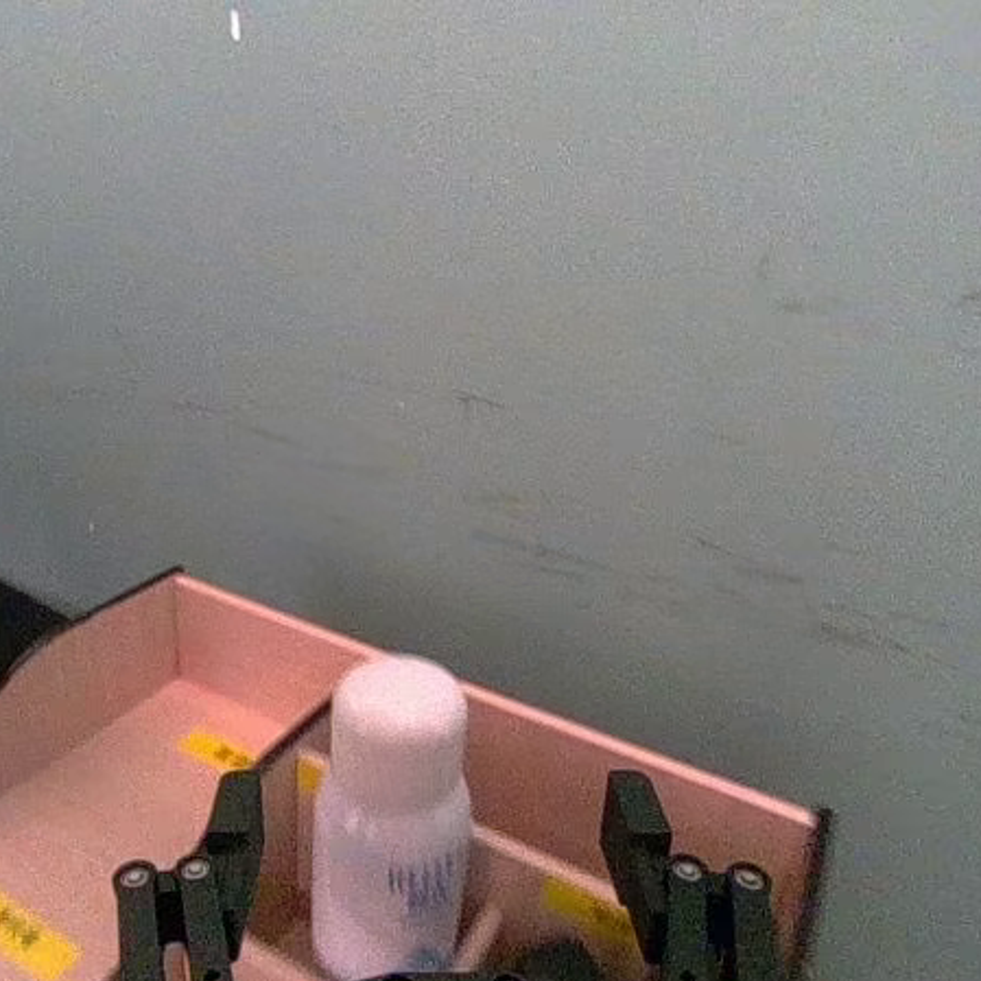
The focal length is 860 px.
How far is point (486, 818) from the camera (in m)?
0.334
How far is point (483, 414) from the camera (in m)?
0.364
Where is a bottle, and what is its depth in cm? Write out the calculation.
Location: (398, 822)
Opposite edges: (313, 818), (473, 818)
Apparent span = 473 - 313 = 160 px
True span ~ 4.4 cm
Depth = focal length * true span / apparent span = 860 * 4.4 / 160 = 23.7 cm
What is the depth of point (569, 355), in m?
0.333
